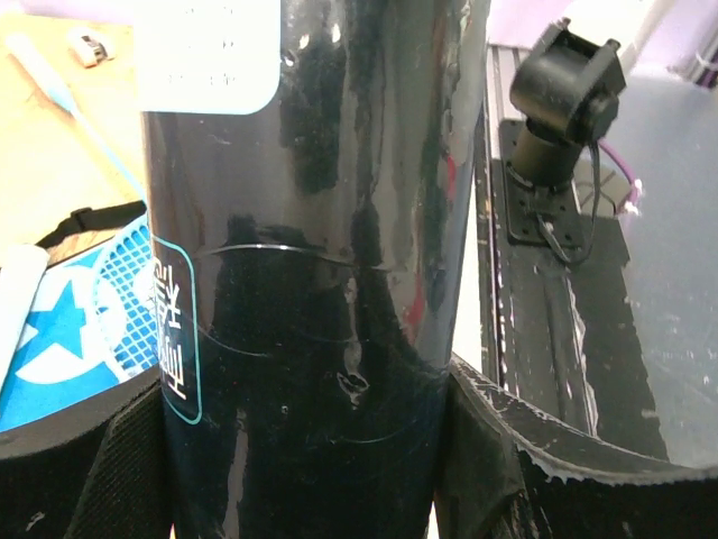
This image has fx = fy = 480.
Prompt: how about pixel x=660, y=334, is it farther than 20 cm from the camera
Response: Yep.

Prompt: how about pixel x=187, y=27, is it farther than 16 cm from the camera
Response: Nope.

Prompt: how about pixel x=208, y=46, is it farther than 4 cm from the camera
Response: Yep.

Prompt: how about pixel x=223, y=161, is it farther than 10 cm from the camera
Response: Nope.

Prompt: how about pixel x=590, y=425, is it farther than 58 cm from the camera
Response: Nope.

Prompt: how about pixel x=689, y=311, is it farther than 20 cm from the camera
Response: Yep.

